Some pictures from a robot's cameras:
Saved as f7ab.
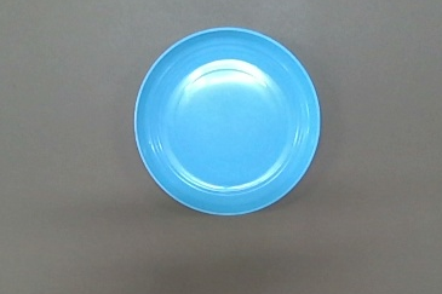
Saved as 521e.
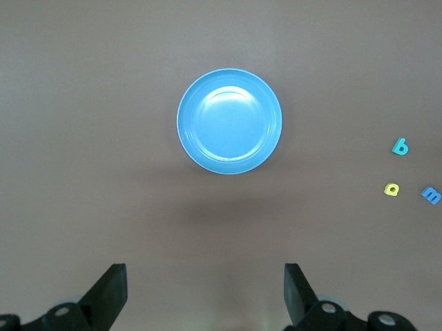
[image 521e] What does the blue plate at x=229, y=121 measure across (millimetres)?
198 mm
